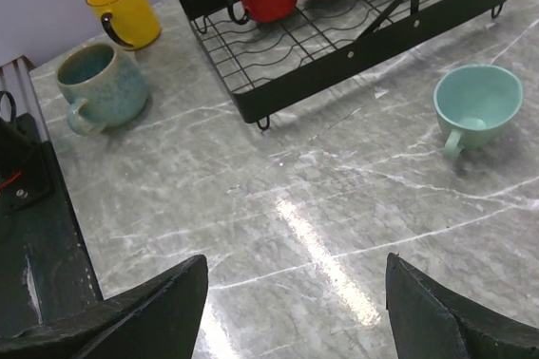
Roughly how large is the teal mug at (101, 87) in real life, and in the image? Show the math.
True size ~ 11.9 cm
Endpoints: (87, 47), (115, 126)
Apparent size = sqrt((115 - 87)**2 + (126 - 47)**2) = 84 px
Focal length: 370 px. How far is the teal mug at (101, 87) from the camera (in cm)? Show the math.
Depth = focal length * true size / apparent size = 370 * 11.9 / 84 = 52.4 cm
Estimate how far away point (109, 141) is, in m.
0.545
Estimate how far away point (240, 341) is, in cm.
36.3
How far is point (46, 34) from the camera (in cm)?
70.6
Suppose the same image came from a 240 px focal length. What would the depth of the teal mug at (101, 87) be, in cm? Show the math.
Depth = focal length * true size / apparent size = 240 * 11.9 / 84 = 34.0 cm
